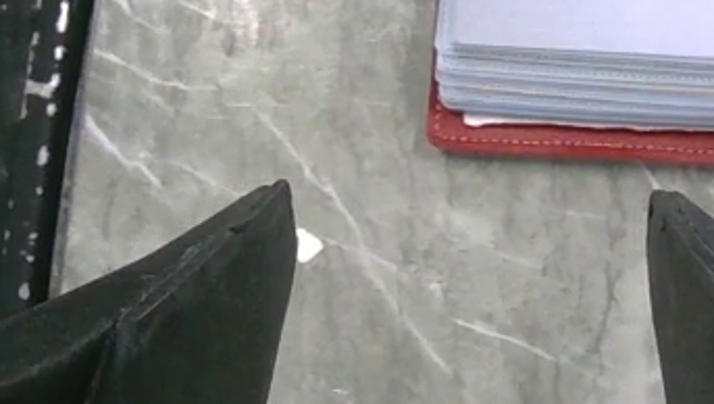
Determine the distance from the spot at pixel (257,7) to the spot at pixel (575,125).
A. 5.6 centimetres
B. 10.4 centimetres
B
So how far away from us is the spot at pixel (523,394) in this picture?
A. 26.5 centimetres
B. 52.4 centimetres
A
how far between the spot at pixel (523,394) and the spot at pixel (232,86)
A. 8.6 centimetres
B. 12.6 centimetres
B
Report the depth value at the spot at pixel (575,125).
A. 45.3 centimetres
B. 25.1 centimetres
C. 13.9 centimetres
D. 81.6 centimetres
B
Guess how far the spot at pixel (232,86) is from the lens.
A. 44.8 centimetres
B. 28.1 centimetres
B
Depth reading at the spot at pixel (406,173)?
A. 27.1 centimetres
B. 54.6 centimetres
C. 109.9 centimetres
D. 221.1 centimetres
A
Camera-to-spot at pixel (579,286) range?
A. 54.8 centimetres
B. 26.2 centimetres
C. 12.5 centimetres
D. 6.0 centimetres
B
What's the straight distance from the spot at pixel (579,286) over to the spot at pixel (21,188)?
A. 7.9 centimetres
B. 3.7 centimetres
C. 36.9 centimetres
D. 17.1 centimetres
D
